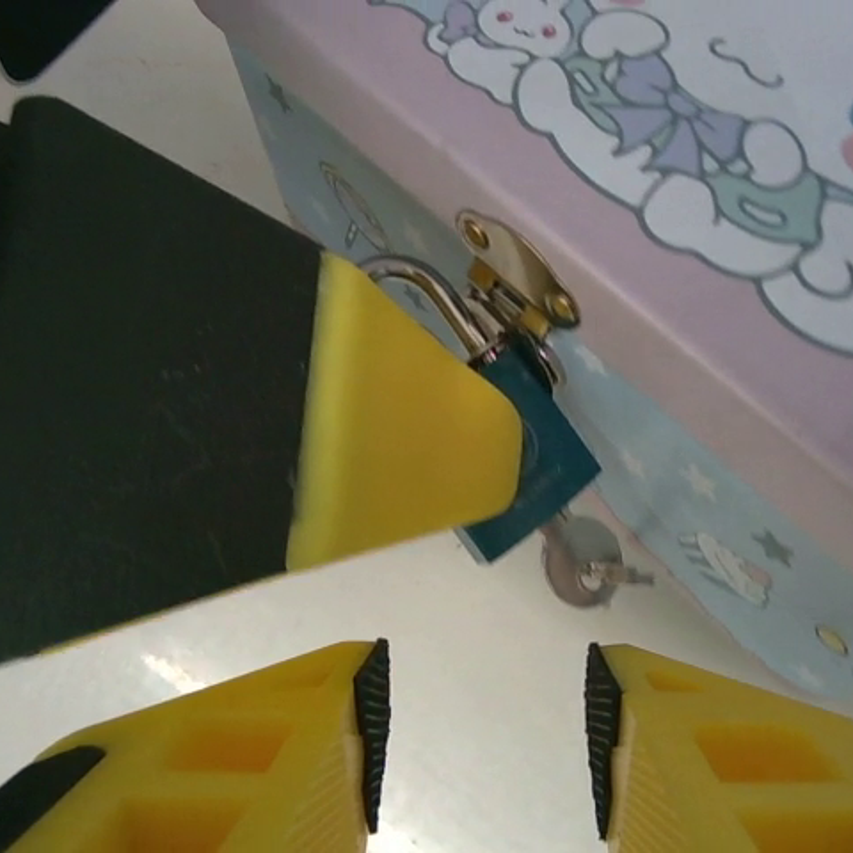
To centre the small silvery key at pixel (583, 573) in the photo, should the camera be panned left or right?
Right.
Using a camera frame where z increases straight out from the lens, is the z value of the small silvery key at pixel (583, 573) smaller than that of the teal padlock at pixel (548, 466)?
No.
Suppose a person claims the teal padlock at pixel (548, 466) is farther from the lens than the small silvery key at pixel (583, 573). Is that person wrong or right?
Wrong.
